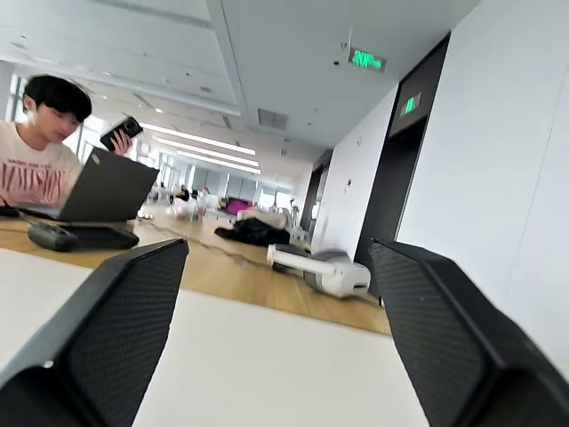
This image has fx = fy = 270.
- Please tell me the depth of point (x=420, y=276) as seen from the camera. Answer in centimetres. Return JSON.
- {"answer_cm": 7.1}
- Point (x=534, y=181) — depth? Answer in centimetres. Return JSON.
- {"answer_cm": 113.0}
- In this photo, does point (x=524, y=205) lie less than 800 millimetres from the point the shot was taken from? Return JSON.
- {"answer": false}
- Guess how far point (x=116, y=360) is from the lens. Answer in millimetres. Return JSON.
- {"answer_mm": 63}
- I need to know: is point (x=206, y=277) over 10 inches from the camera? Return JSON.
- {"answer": true}
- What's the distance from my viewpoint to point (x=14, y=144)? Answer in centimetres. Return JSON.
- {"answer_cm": 90.5}
